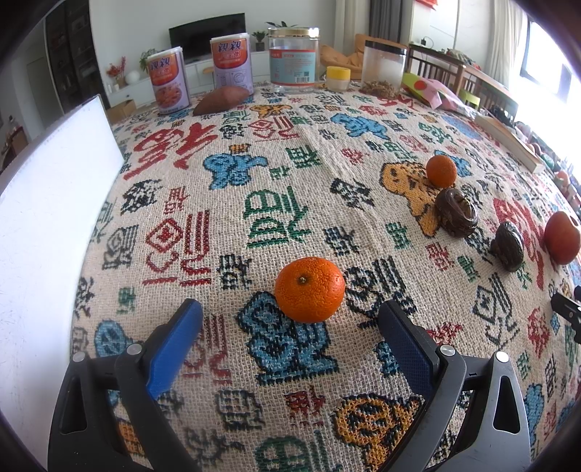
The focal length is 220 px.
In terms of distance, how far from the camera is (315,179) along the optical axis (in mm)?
177

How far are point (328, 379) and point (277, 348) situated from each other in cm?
2.9

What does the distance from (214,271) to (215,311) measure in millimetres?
25

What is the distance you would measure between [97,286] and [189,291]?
82mm

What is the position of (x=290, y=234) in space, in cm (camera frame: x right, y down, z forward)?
(0.2, -0.4, 14.4)

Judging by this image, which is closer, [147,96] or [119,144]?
[119,144]

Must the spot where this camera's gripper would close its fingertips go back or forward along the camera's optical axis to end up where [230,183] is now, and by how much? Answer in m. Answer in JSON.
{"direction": "forward", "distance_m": 0.047}

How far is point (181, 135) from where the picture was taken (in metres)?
0.24

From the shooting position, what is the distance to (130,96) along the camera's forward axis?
1.71 m

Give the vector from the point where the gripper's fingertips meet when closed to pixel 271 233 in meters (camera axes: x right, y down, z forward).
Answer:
(-0.011, -0.039, 0.014)

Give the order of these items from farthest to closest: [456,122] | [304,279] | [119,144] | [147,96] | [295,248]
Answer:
1. [147,96]
2. [456,122]
3. [119,144]
4. [295,248]
5. [304,279]

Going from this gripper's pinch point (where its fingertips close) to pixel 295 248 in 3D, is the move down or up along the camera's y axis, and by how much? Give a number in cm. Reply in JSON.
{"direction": "up", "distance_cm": 3.0}

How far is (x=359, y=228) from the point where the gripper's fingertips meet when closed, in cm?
6.6

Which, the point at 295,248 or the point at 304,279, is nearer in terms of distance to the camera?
the point at 304,279

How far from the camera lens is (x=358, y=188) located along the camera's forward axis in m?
0.17

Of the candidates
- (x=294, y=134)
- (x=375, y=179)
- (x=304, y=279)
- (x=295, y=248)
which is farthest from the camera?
(x=294, y=134)

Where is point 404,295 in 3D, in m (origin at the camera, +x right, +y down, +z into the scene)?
(0.068, 0.032, 0.115)

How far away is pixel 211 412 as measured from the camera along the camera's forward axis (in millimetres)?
80

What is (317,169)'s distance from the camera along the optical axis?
0.610 ft

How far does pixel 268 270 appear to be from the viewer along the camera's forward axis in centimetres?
12.8

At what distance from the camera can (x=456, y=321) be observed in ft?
0.34

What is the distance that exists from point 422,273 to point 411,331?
2.38 inches

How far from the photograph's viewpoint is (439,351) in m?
0.06

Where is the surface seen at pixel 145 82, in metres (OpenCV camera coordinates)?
(-1.604, -1.789, 1.670)

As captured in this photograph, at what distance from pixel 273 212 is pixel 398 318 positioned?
0.10 m

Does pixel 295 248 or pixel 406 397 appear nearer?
pixel 406 397

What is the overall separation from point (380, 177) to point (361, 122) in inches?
4.85
